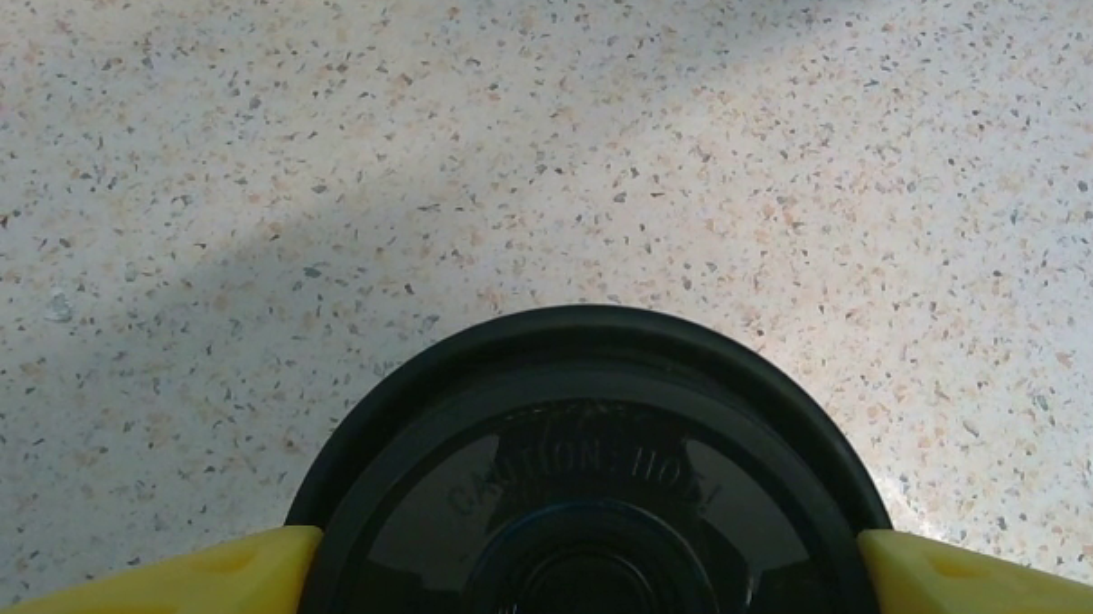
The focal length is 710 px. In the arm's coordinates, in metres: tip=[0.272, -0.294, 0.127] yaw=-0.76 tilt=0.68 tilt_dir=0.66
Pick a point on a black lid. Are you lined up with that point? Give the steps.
Black lid: at (588, 511)
Where the gripper would land if it went straight down: (587, 566)
Gap right in the picture ≈ -0.001 m
Gap up in the picture ≈ 0.009 m
Picture right, in the arm's axes = (cos(yaw), sin(yaw)) = (cos(-0.76), sin(-0.76)) = (0.725, -0.689)
Picture up, in the arm's axes = (-sin(yaw), cos(yaw)) = (0.689, 0.725)
Move = gap right · picture right + gap up · picture up = -0.001 · (0.725, -0.689) + 0.009 · (0.689, 0.725) = (0.005, 0.007) m
Target = tip + move = (0.272, -0.294) + (0.005, 0.007) = (0.277, -0.287) m
Length of the move = √(0.005² + 0.007²) = 0.009 m
Lined up (within 0.02 m)? 0.009 < 0.02, so yes
